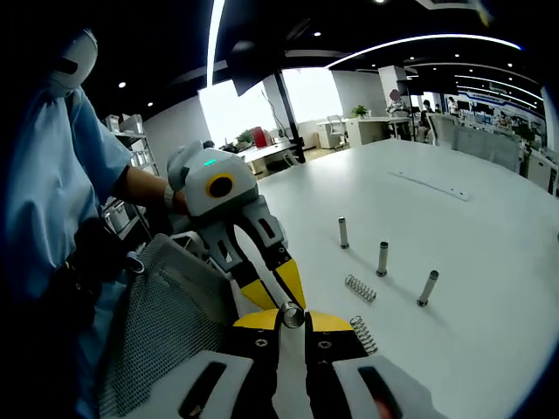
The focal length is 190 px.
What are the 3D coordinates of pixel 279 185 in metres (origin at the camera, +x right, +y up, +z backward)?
(-0.028, 0.142, -0.701)

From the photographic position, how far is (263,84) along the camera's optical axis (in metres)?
3.441

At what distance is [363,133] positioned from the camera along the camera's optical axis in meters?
3.133

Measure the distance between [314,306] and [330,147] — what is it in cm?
446.5

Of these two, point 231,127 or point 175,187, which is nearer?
point 175,187

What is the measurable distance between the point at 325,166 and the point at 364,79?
17.200 feet

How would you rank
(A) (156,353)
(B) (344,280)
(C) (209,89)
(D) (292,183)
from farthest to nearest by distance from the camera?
(C) (209,89) > (D) (292,183) > (B) (344,280) > (A) (156,353)

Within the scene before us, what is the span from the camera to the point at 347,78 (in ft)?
12.197

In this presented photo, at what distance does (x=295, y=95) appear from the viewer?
3.793 m

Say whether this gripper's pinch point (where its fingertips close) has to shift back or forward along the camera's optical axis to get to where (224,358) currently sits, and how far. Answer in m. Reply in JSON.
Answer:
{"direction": "back", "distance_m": 0.074}

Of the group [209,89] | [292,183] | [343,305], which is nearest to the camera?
[343,305]

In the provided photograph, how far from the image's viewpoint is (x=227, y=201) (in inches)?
7.08

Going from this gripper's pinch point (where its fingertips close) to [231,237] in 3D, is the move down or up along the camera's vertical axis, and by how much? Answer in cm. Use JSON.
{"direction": "up", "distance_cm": 4.5}

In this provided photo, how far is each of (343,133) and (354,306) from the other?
4199mm

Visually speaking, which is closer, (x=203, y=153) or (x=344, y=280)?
(x=203, y=153)

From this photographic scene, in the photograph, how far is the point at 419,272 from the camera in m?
0.223

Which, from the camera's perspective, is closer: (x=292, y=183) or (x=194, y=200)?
(x=194, y=200)

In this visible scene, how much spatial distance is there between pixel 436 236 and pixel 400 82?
3503 mm

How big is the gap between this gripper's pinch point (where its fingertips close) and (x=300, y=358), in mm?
112

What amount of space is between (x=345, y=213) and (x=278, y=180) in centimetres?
41.8

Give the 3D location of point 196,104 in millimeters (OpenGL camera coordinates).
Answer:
(-2130, 2767, -3305)

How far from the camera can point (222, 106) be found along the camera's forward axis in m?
3.521

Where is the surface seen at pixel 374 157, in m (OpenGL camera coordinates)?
(0.393, 0.294, -0.738)

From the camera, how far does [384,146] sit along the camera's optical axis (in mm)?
899

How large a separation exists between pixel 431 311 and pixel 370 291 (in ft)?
0.315

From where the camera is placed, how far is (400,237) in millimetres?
298

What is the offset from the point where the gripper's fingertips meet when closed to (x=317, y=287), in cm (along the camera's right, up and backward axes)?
(4.2, -3.7, -14.0)
